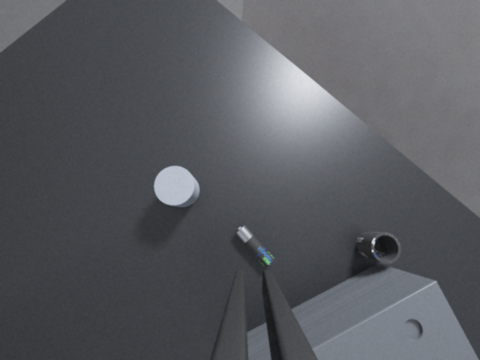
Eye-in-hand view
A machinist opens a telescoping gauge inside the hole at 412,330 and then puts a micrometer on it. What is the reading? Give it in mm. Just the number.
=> 17
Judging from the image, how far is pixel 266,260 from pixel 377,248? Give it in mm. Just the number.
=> 135
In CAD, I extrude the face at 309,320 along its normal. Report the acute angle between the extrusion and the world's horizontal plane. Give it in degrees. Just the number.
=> 0
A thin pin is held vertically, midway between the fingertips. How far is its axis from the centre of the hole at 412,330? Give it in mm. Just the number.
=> 149
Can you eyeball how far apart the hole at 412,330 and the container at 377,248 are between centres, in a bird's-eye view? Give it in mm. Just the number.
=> 61
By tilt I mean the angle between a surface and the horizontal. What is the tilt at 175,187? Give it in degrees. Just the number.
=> 0
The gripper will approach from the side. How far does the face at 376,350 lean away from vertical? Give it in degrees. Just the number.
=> 90
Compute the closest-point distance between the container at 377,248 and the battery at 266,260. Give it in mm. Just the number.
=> 101
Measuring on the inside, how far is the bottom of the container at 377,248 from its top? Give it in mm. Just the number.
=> 28
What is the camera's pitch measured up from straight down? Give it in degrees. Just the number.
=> 10
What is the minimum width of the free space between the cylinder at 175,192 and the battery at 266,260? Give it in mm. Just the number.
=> 59
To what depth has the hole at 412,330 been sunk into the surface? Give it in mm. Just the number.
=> 3
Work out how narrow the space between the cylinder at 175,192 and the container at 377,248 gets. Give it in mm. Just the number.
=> 194
